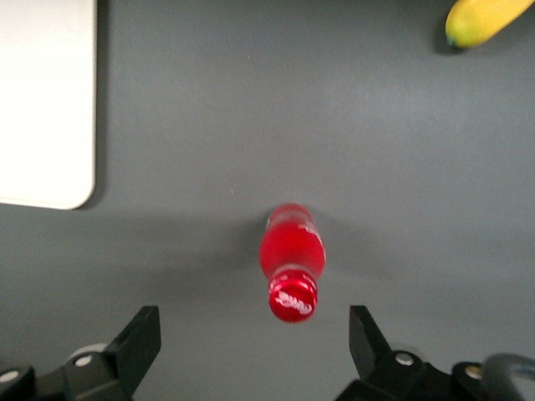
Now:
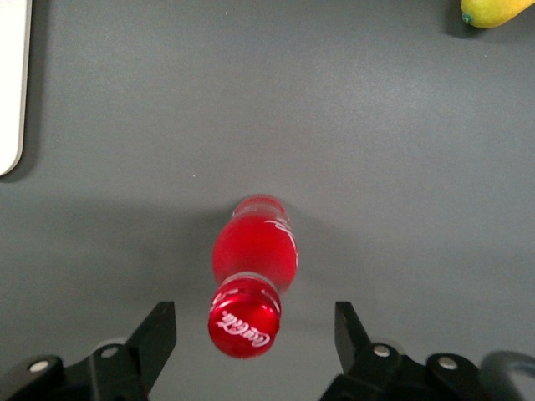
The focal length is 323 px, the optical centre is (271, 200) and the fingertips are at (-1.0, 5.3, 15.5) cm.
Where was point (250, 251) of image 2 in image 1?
[289, 249]
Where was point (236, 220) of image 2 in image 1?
[275, 227]
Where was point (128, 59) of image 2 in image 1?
[171, 102]
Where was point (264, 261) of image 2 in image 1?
[301, 256]
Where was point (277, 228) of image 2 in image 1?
[307, 230]
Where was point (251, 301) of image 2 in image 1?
[296, 283]
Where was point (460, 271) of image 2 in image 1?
[467, 254]
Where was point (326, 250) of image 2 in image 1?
[348, 244]
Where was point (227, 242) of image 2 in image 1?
[271, 244]
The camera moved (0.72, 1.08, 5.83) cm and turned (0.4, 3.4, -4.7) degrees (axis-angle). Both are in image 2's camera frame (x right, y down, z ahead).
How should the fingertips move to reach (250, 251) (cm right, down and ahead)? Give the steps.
Same point in image 1: (289, 249)
Lens distortion: small
Without the rotation = (289, 249) rotated by (-0.4, -3.4, 4.7) degrees = (266, 252)
Disparity in x = 266 - 250 = 16 px
Pixels from centre = 266 - 271 = -5 px
Depth = (focal length * move right - pixels from centre * move ahead) / disparity = (323 * 0.72 - (-5) * 5.83) / 16 = (232.56 - (-29.15)) / 16 = 261.71 / 16 = 16.4 cm
Right of the camera = (x - centre x) * depth / focal length = (250 - 271) * 16.4 / 323 = -1.1 cm
Down from the camera = (y - centre y) * depth / focal length = (251 - 200) * 16.4 / 323 = 2.6 cm
Offset = (right, down, depth) - fingertips = (-1.1, 2.6, 16.4) - (-1.0, 5.3, 15.5) = (-0.1, -2.7, 0.9) cm
Between the fingers? no
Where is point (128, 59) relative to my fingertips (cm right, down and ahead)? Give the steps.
Same point in image 1: (171, 102)
Lens distortion: small
Without the rotation = (171, 102) rotated by (-0.4, -3.4, 4.7) degrees = (158, 94)
Disparity in y = 94 - 59 = 35 px
Pixels from centre = 94 - 200 = -106 px
Depth = (focal length * move down - pixels from centre * move ahead) / disparity = (323 * 1.08 - (-106) * 5.83) / 35 = (348.84 - (-617.98)) / 35 = 966.82 / 35 = 27.6 cm
Right of the camera: about -12.4 cm
Down from the camera: about -12.2 cm
Offset = (right, down, depth) - fingertips = (-12.4, -12.2, 27.6) - (-1.0, 5.3, 15.5) = (-11.4, -17.5, 12.1) cm
Between the fingers? no
